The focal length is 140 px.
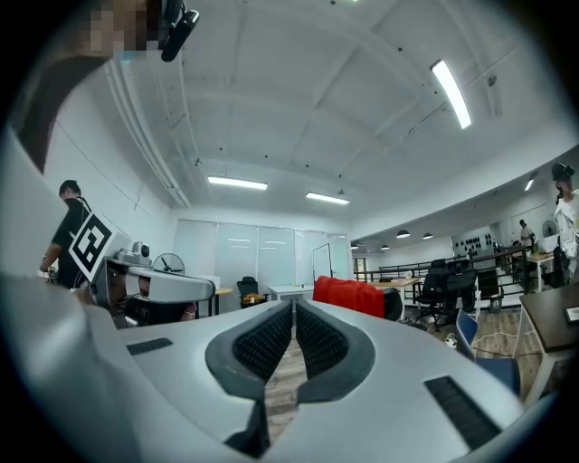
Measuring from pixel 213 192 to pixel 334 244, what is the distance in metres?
4.309

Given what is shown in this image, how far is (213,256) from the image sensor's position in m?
3.255

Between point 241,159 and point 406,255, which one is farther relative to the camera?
point 406,255

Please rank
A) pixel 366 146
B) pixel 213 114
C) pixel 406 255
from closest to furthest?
pixel 213 114 → pixel 366 146 → pixel 406 255

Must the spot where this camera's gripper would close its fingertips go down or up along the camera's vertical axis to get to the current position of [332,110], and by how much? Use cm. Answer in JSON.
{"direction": "up", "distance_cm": 233.0}

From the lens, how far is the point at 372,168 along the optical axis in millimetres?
3336

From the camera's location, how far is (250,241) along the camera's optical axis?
371.1 cm

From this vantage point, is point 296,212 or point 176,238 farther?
point 296,212

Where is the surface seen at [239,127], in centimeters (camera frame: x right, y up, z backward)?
(-106.9, 213.9, -228.2)

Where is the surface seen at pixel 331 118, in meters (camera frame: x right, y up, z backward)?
(0.784, 2.225, -2.179)

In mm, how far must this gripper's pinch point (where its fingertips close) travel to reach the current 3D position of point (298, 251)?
4075

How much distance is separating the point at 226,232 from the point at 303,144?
9.787ft

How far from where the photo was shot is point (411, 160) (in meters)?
2.740

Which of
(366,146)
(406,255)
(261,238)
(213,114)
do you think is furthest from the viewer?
(406,255)

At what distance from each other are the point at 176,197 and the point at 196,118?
1846 mm

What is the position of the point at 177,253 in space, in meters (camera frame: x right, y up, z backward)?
(-2.957, -0.570, -2.919)

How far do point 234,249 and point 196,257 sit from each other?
103.0 centimetres

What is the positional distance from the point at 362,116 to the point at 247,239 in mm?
3984

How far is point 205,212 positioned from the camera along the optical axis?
3.459 meters

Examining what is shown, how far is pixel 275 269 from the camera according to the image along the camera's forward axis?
3775 millimetres

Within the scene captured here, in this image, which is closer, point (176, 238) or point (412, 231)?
point (176, 238)

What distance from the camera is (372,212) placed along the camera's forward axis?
4083 millimetres

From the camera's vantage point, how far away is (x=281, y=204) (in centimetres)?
434.0

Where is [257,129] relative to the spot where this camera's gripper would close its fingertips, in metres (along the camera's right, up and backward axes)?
(-0.702, 2.164, -2.286)

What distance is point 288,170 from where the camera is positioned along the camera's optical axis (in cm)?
340.0

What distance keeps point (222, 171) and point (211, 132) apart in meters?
1.088

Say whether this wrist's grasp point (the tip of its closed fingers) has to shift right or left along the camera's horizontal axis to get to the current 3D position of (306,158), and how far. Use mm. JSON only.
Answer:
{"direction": "right", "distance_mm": 377}
